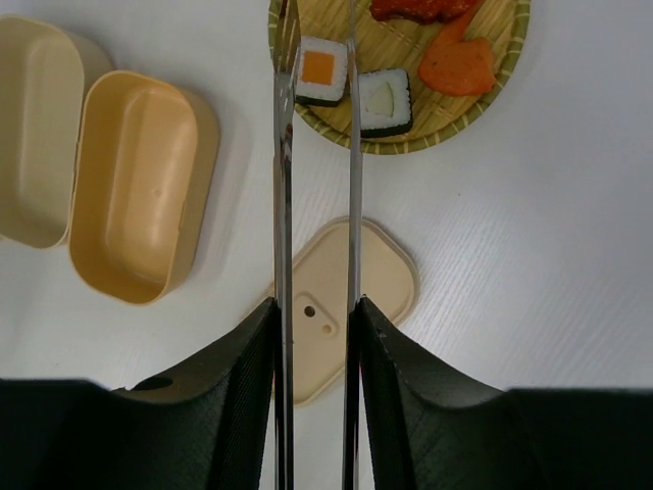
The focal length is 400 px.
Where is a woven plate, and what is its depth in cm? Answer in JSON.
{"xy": [395, 43], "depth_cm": 28.9}
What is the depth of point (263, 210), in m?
0.347
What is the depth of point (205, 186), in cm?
33.9
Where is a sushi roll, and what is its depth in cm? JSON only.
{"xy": [322, 58], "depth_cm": 27.5}
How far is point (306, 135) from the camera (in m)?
0.325
